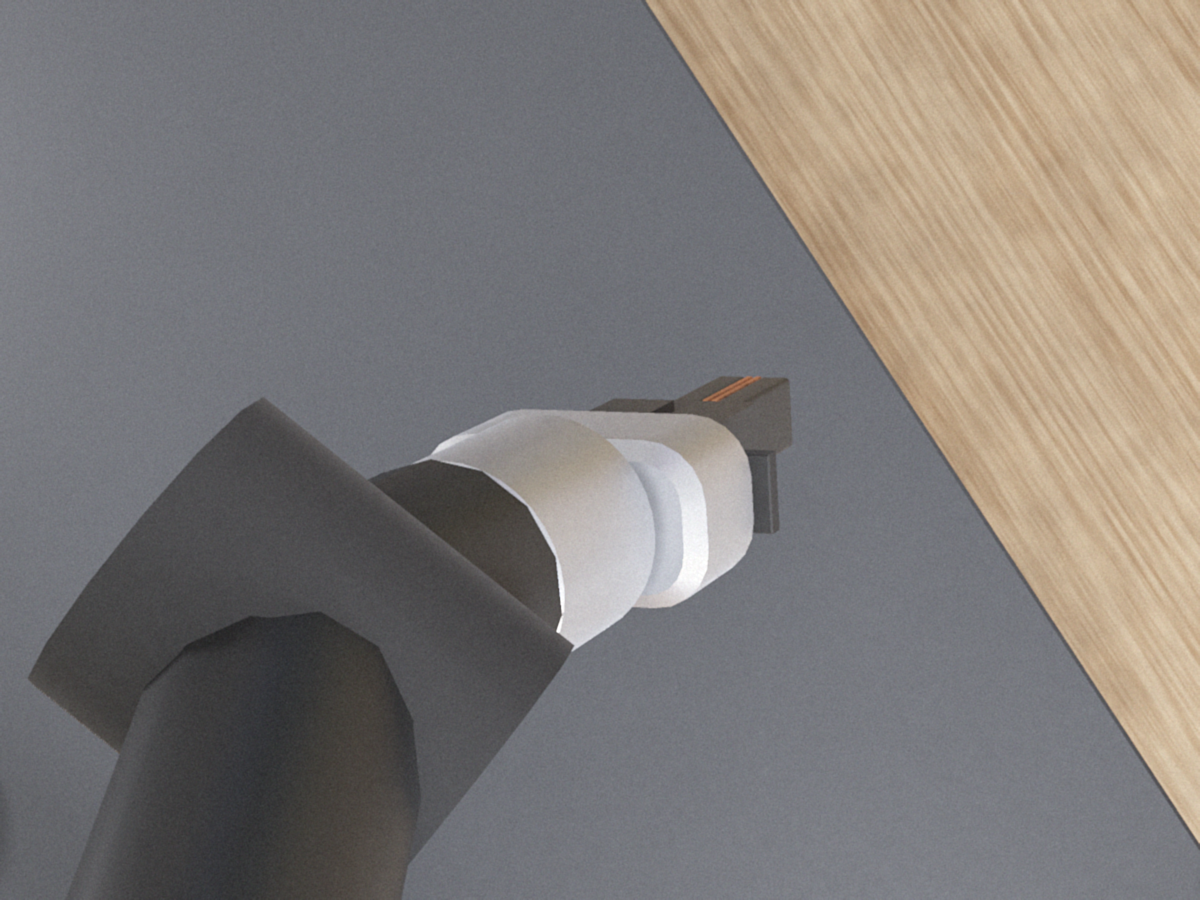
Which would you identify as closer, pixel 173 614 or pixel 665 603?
pixel 173 614

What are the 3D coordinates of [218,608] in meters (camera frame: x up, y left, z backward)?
(-0.034, 0.082, -0.583)

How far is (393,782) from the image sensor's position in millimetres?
562

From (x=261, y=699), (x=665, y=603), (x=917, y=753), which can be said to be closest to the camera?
(x=261, y=699)

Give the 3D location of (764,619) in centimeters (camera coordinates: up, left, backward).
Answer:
(-7.3, -7.1, -116.8)

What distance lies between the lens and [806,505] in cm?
116.8

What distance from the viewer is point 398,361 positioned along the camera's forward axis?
1.168 meters

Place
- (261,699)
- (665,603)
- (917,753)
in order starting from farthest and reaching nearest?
(917,753) → (665,603) → (261,699)

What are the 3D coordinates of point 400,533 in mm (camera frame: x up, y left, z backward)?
(-19, 45, -609)

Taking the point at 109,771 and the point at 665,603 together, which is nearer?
the point at 665,603

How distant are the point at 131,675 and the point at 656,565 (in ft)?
0.607

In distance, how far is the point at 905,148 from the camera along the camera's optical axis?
2.106 meters

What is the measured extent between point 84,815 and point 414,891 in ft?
0.478

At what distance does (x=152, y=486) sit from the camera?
1168mm

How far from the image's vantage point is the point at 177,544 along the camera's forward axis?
1.914 ft

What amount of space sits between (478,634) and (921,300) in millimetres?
1540

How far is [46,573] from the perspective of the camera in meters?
1.168

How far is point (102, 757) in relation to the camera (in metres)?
1.168

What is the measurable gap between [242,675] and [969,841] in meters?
0.660

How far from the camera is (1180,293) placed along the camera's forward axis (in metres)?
2.106

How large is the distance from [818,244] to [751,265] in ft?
3.106

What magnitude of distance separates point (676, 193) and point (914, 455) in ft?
0.500
